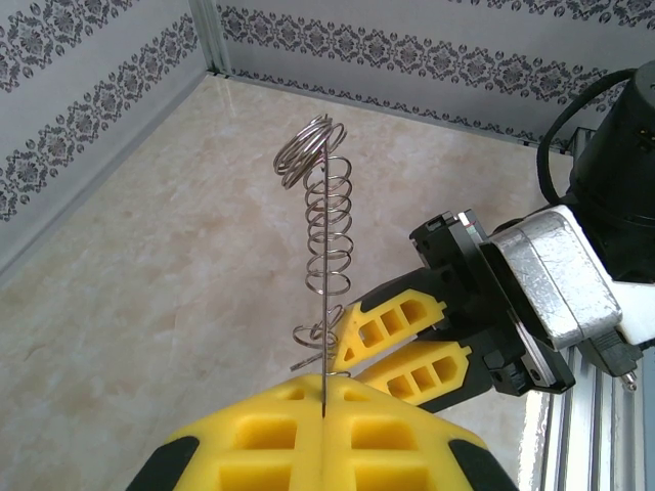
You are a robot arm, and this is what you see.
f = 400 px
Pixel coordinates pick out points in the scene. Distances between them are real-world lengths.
The straight-line distance between the point at x=266, y=246 and the point at x=64, y=235 is 31.0 cm.
The straight-line distance between the point at x=53, y=384 and the point at x=381, y=89 is 71.8 cm.
The straight-line distance between the point at x=584, y=420 and the point at x=646, y=343 is 37.3 cm.
Looking through the camera, the point at x=584, y=420 is about 42.5 cm away.
By my estimate, the point at x=646, y=343 is 13.2 cm from the camera.
